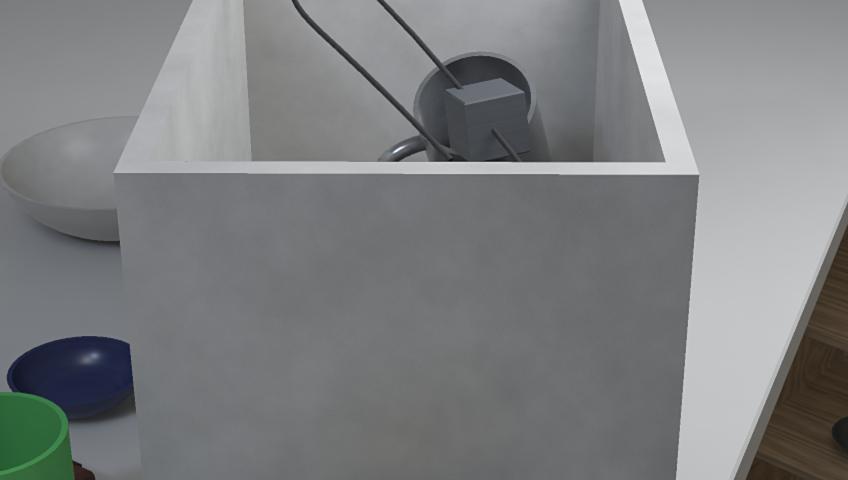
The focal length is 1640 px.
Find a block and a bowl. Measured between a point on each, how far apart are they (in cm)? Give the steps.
Block: at (485, 115), depth ≈ 90.3 cm
Bowl: at (76, 374), depth ≈ 99.3 cm
Difference in the image plane ≈ 28.6 cm
Depth difference = 99.3 − 90.3 = 9.0 cm
Total distance = √(difference in the image plane² + depth difference²) = √(28.6² + 9.0²) = 30.0 cm
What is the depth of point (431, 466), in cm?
79.7
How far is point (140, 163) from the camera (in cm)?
74.0
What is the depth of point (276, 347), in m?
0.769
